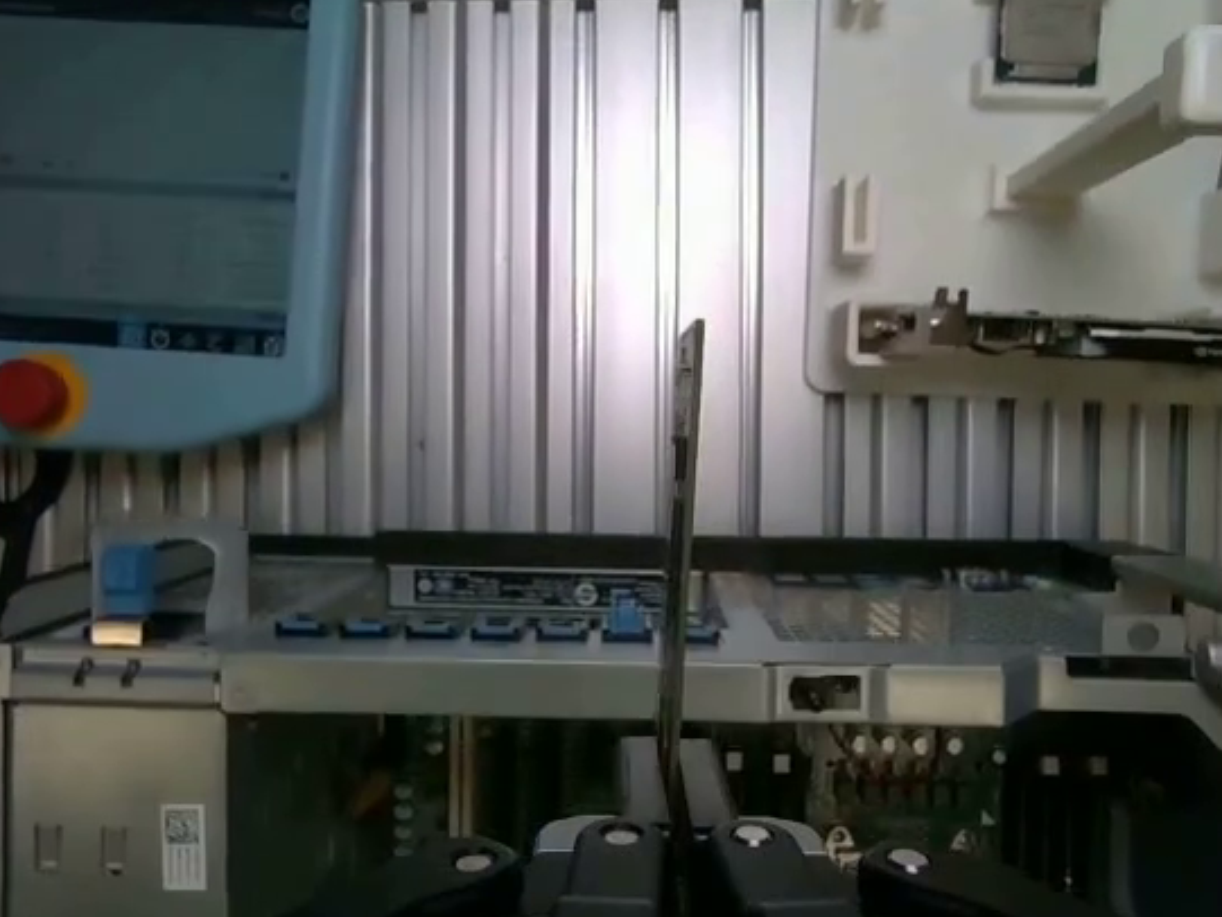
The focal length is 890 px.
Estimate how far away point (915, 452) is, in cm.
41.9
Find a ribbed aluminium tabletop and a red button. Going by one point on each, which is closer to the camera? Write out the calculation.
Ribbed aluminium tabletop: pixel (556, 222), depth: about 42.1 cm
Red button: pixel (28, 396), depth: about 37.7 cm
Compare the depths: 37.7 < 42.1
Closer to the camera: red button
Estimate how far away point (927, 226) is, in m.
0.406
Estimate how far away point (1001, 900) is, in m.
0.091
